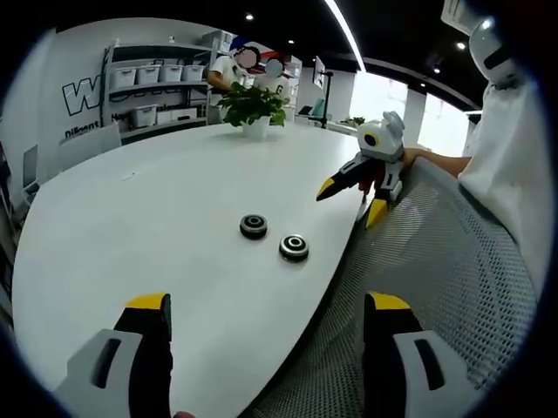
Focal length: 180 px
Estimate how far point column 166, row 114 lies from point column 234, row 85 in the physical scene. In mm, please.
approx. 1927 millimetres
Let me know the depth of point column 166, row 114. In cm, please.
approx. 199.1 centimetres
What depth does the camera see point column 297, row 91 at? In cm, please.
approx. 435.3 centimetres
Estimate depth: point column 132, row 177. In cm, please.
approx. 43.8 centimetres
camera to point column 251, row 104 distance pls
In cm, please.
approx. 78.8 centimetres
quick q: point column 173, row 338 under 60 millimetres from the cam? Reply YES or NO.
NO
